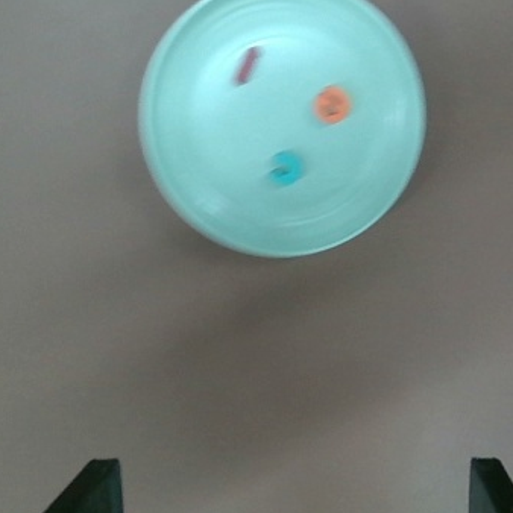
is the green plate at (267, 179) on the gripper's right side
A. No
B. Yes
A.
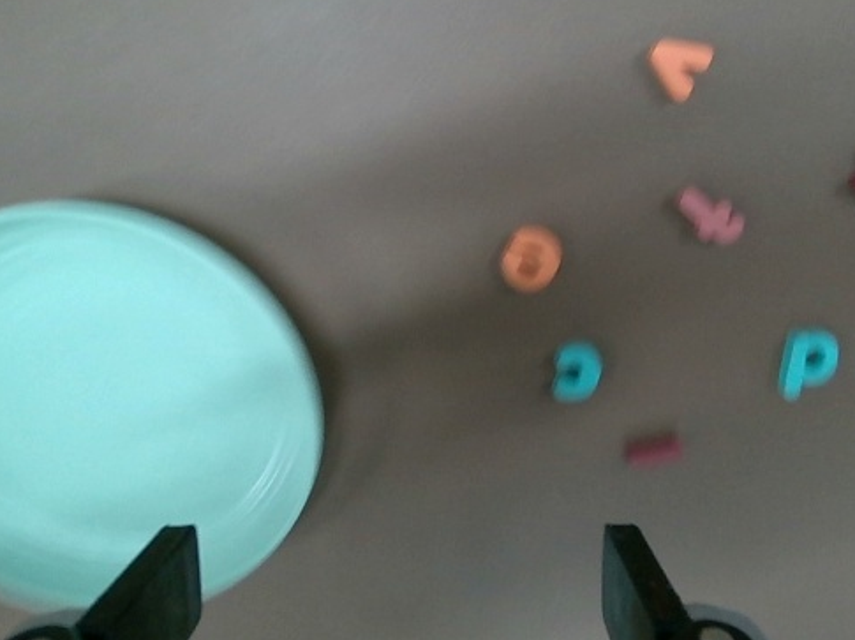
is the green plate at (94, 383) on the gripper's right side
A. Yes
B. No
B.
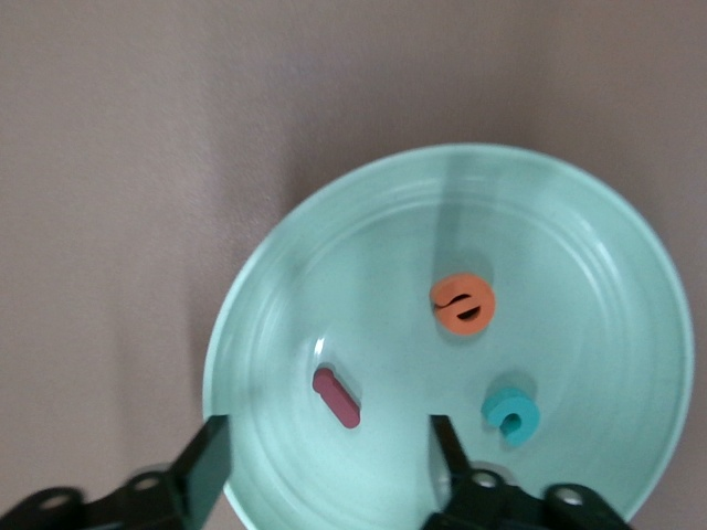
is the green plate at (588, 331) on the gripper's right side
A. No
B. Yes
B.
